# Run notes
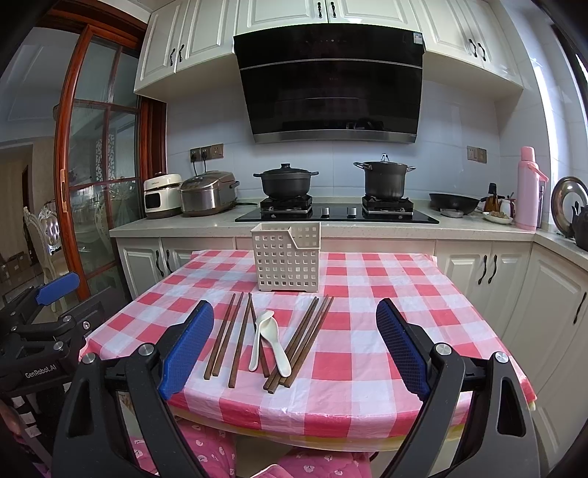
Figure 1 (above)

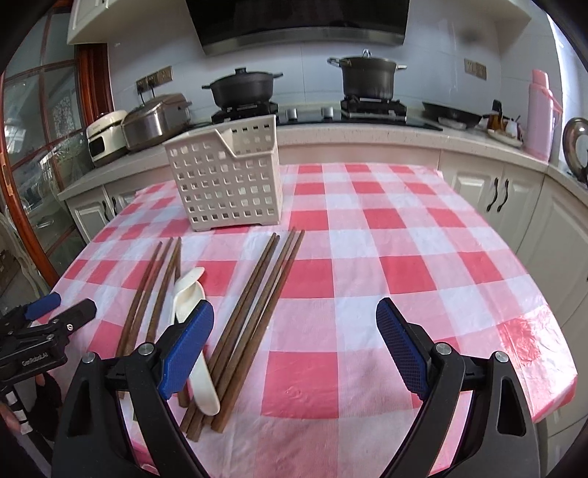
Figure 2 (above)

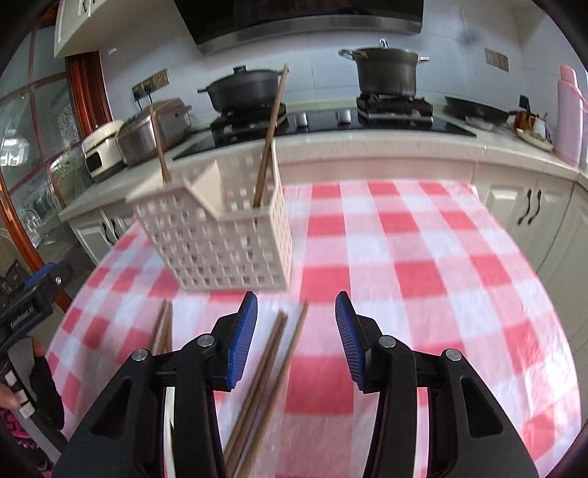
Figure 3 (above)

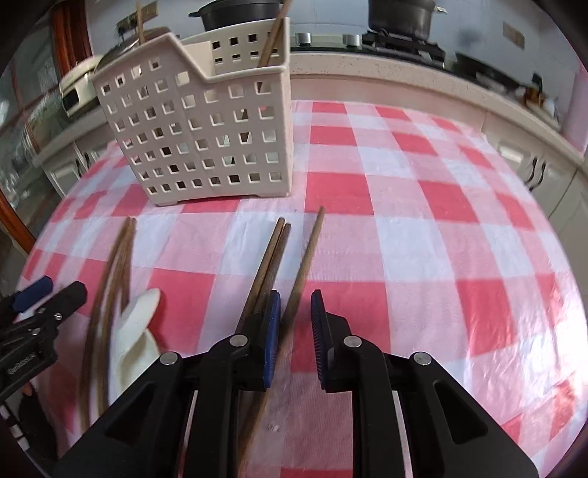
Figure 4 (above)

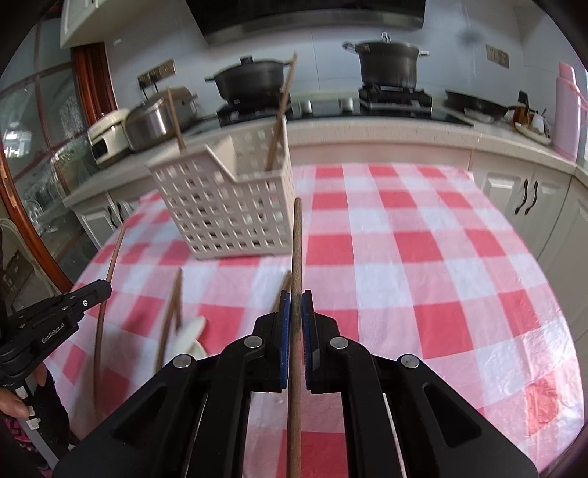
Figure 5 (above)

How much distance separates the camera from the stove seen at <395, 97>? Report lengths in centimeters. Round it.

52

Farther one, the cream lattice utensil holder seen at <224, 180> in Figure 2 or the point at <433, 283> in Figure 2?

cream lattice utensil holder seen at <224, 180> in Figure 2

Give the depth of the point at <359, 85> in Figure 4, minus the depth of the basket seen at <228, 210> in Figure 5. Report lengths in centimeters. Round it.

9

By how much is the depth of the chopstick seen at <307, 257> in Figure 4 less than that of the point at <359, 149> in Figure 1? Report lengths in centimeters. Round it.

104

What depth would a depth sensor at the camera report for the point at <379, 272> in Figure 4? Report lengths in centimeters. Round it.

14

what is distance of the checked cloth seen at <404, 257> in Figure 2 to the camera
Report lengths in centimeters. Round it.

25

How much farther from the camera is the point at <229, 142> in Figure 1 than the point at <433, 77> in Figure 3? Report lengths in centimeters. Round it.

62

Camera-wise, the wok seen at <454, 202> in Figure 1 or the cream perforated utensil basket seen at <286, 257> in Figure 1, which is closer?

cream perforated utensil basket

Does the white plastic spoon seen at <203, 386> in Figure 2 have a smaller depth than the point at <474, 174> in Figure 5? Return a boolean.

True

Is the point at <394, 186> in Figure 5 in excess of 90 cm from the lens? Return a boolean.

False

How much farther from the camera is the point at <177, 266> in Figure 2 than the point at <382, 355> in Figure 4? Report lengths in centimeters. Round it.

20

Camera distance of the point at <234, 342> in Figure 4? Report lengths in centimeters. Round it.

7

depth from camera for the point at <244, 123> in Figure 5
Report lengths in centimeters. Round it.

56

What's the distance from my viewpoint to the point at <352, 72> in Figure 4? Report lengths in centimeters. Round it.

30

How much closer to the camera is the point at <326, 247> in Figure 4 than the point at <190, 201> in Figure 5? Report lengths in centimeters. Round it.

7

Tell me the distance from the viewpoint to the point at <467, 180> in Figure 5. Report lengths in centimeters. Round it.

37

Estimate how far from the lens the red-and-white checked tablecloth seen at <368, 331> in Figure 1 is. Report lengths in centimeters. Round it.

36

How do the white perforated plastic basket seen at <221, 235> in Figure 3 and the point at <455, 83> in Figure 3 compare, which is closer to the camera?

white perforated plastic basket seen at <221, 235> in Figure 3

